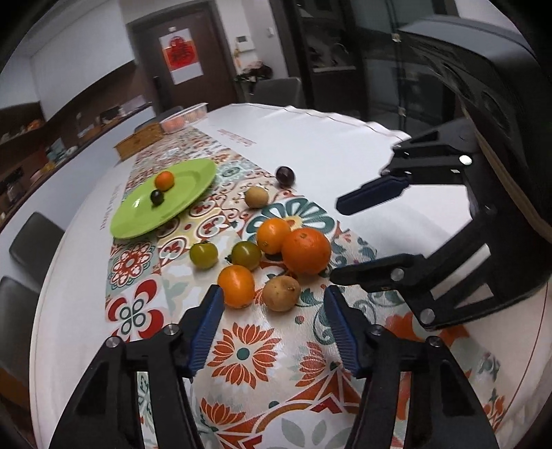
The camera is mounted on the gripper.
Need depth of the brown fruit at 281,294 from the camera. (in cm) 14.4 centimetres
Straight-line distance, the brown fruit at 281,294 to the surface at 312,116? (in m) 0.533 metres
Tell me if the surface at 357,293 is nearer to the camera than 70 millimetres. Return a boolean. False
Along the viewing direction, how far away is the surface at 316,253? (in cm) 15.7 centimetres
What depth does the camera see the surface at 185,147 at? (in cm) 57.1 centimetres
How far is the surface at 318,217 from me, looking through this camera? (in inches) 8.8 inches
